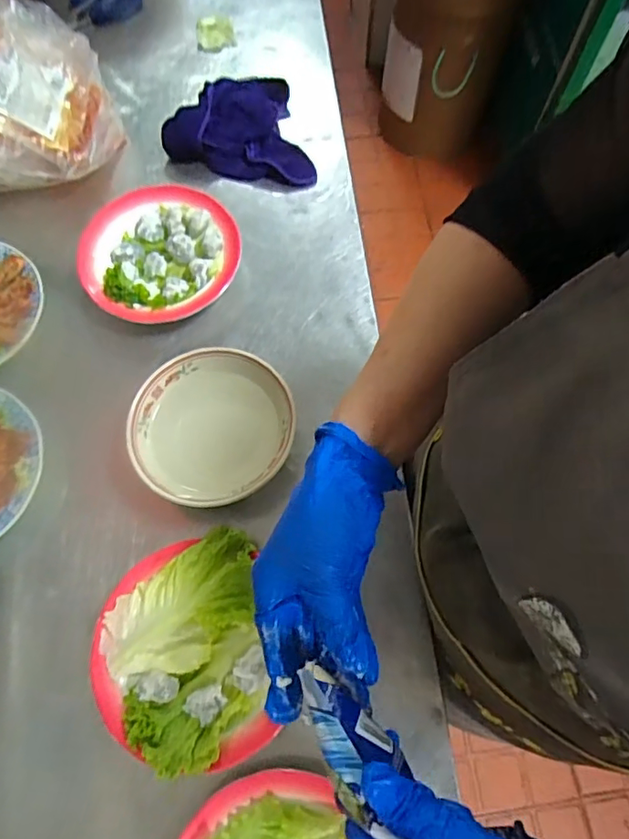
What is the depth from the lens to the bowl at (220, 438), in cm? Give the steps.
Edges: (125, 429), (296, 429)
Actual span across the view ≈ 16.0 cm
Span in the image = 296 − 125 = 171 px
Focal length ≈ 550 px
Distance = focal length × actual span ÷ span in the image = 550 × 16.0 ÷ 171 = 51.5 cm
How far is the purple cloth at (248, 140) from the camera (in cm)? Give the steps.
Edges: (164, 151), (304, 151)
Actual span across the view ≈ 17.0 cm
Span in the image = 304 − 164 = 140 px
Distance = focal length × actual span ÷ span in the image = 550 × 17.0 ÷ 140 = 66.8 cm
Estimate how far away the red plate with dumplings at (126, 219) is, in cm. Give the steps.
Edges: (76, 254), (242, 254)
Actual span across the view ≈ 17.6 cm
Span in the image = 242 − 76 = 166 px
Distance = focal length × actual span ÷ span in the image = 550 × 17.6 ÷ 166 = 58.3 cm
